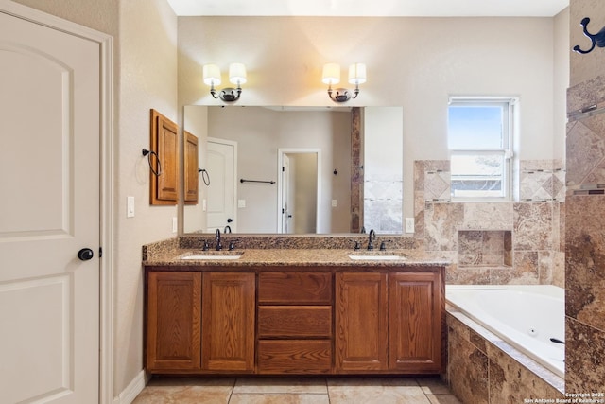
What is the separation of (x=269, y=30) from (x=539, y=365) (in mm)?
2830

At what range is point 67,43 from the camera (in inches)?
61.2

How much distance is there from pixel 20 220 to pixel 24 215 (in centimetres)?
3

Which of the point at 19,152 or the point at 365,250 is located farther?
the point at 365,250

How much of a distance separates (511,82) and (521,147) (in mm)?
555

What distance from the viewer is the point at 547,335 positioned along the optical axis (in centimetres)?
217

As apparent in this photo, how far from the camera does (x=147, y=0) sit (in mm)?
2006

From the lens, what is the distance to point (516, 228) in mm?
2527

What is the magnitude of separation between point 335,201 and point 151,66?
168 cm

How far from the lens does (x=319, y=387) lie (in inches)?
77.6

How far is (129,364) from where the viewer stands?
1.82 meters

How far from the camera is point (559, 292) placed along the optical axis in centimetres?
237

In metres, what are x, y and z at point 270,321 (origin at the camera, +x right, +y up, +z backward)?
(-0.21, -0.79, -1.97)

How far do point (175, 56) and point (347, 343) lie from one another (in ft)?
8.48

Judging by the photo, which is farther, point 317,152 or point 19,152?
point 317,152

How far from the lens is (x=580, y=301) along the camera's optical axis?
0.96m

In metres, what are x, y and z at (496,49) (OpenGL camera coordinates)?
(1.66, 1.30, -2.54)

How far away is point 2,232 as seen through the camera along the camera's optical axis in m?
1.40

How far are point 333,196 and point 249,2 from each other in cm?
168

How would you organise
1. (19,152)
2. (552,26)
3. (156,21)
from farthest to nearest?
(552,26) → (156,21) → (19,152)

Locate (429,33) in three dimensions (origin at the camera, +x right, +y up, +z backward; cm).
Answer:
(108, 143, -254)

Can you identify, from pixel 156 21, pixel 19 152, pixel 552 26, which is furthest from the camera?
pixel 552 26
